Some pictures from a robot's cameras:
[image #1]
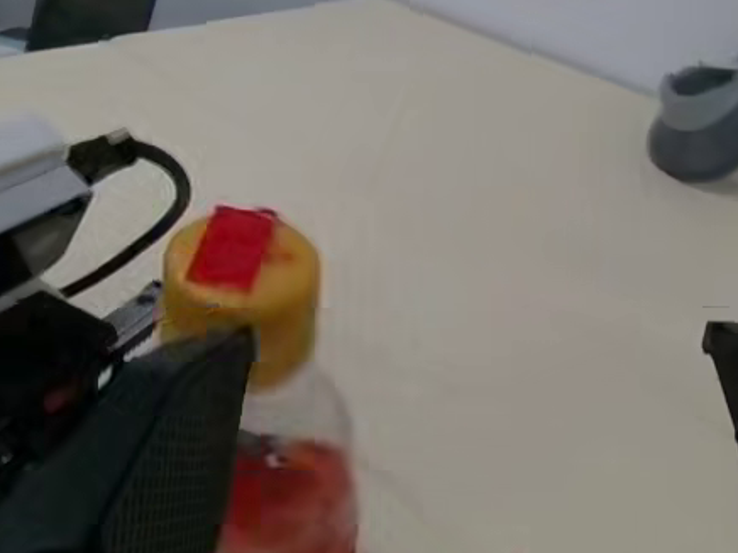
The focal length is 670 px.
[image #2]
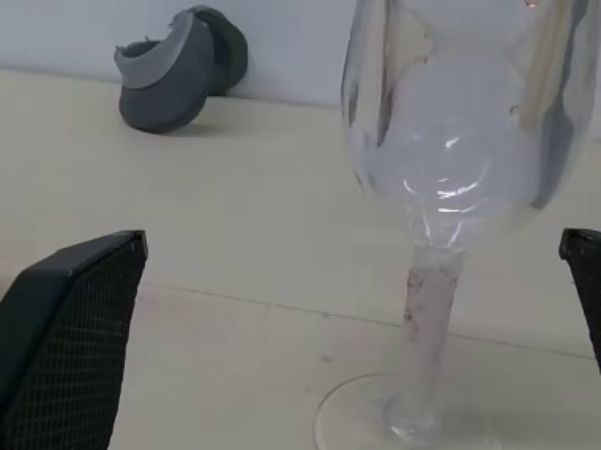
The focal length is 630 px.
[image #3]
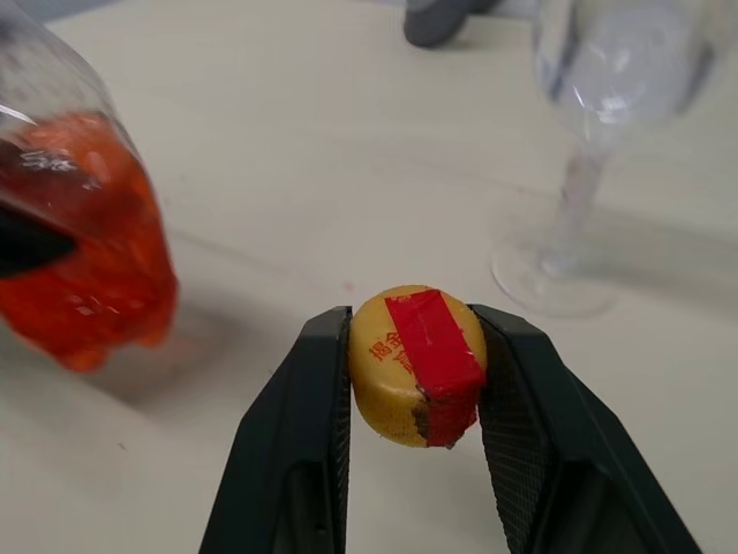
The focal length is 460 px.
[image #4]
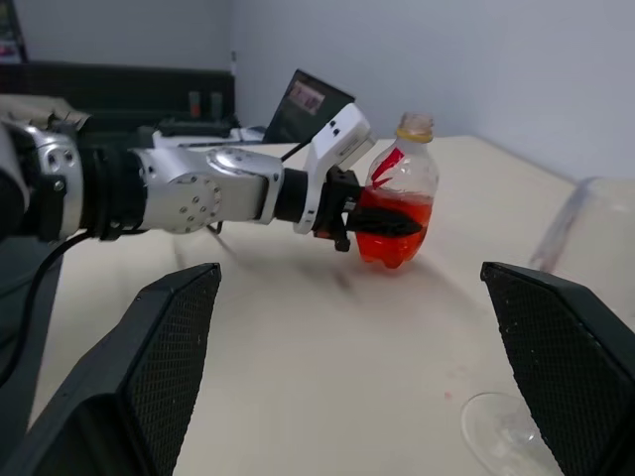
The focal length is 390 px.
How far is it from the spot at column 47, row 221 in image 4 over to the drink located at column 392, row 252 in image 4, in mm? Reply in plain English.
Best guess: 278 mm.

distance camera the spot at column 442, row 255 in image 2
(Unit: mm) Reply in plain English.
The depth is 195 mm.

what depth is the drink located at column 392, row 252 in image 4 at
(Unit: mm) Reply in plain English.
375 mm or so.

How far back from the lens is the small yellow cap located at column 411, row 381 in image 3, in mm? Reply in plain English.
Approximately 76 mm.

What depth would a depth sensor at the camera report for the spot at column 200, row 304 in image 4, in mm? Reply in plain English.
89 mm from the camera.

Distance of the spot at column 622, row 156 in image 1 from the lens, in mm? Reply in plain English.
About 567 mm from the camera.

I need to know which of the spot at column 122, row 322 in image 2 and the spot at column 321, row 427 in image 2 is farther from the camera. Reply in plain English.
The spot at column 321, row 427 in image 2, by depth.

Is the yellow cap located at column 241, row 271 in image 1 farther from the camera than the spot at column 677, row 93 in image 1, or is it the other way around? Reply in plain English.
That would be the spot at column 677, row 93 in image 1.

